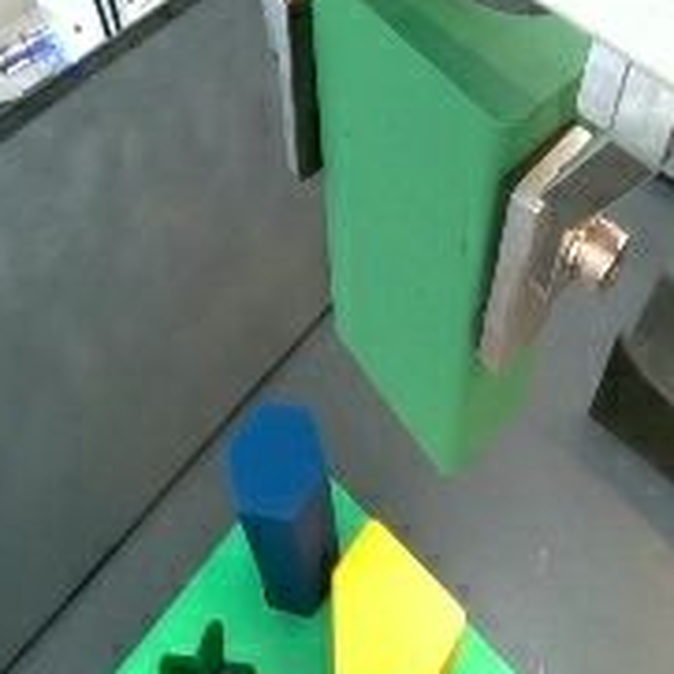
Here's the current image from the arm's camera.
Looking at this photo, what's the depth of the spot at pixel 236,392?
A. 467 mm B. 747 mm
A.
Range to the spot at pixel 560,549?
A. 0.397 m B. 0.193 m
A.
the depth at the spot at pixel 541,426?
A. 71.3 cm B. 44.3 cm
B.
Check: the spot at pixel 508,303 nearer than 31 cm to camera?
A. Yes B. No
A.
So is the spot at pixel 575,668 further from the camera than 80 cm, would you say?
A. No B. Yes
A.
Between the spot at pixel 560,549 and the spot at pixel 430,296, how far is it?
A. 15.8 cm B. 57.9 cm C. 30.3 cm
C.
